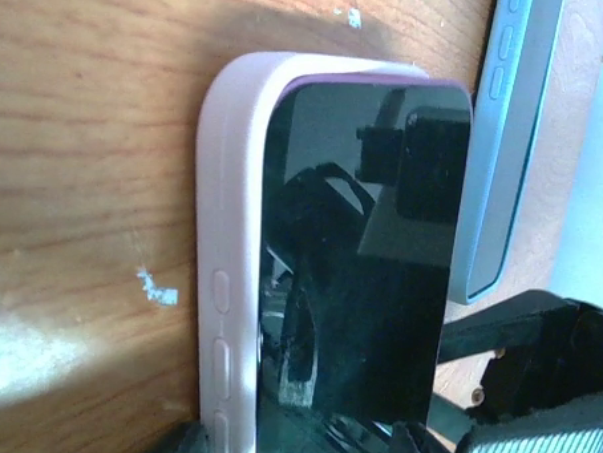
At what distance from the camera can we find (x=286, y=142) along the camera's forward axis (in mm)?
80

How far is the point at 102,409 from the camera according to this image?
74mm

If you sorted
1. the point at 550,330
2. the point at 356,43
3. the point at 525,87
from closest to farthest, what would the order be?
1. the point at 356,43
2. the point at 550,330
3. the point at 525,87

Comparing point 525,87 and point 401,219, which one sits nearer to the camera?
point 401,219

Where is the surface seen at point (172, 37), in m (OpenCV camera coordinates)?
(-0.018, -0.026, 0.073)

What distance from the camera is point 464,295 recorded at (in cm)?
20.9

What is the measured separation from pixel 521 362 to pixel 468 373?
0.503 ft

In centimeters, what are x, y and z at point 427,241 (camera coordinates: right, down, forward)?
(2.7, 0.3, 11.4)

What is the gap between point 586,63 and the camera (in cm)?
48.2

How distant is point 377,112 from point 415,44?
62 mm

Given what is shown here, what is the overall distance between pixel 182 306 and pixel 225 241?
0.014 meters

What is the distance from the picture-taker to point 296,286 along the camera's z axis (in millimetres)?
89

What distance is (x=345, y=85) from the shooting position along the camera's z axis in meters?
0.086

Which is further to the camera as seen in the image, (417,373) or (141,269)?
(417,373)

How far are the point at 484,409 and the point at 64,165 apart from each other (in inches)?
6.77

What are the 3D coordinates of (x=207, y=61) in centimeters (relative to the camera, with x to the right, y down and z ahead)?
(-1.4, -2.5, 7.9)

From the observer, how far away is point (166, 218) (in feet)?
0.256

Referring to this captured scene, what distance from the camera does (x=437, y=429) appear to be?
0.553 ft

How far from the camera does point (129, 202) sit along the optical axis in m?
0.072

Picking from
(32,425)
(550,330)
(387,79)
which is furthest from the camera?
(550,330)

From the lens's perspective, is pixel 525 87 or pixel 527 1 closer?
pixel 527 1

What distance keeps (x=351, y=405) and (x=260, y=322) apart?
0.125ft

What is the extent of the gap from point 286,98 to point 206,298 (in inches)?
1.32
